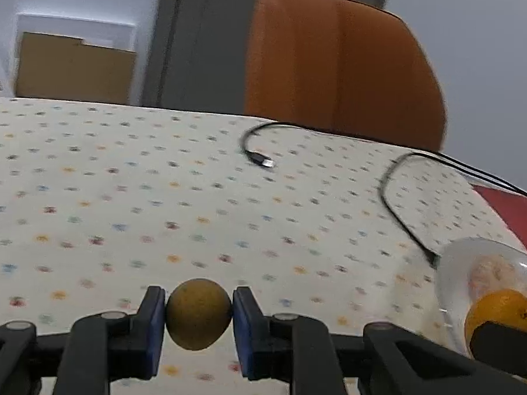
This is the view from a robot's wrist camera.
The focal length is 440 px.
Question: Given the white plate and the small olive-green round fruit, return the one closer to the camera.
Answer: small olive-green round fruit

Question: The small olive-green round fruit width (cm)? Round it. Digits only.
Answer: 2

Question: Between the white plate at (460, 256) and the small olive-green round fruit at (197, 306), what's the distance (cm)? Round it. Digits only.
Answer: 27

